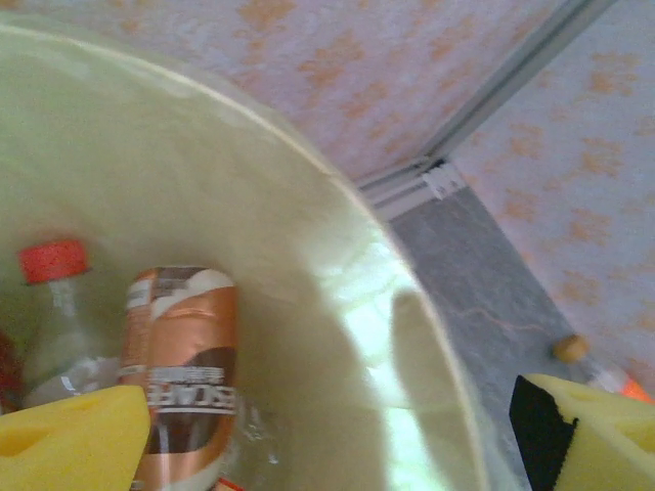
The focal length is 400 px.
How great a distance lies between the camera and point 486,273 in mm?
563

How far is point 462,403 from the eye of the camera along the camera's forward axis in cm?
12.4

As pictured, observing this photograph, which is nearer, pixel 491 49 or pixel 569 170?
pixel 491 49

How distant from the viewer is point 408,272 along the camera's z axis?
0.14 meters

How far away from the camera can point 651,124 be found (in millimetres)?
436

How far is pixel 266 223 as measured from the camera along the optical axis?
0.582 feet

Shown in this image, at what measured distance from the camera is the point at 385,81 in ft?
1.19

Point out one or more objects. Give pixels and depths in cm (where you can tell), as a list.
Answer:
- copper-labelled bottle [183, 357]
- red-capped bottle [55, 307]: 21.6 cm

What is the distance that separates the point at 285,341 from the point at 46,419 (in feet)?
0.48

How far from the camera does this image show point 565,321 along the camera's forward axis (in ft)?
1.91

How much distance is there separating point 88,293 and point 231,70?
15.1 centimetres

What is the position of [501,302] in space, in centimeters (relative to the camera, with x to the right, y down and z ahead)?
(24.7, 7.7, 55.2)

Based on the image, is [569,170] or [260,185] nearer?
[260,185]

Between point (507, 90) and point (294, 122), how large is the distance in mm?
335

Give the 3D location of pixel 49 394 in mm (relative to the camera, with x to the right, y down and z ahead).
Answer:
(-143, 78, 209)

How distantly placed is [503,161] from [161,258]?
0.52 m

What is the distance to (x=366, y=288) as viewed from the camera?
0.510ft

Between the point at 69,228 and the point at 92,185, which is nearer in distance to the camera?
the point at 92,185
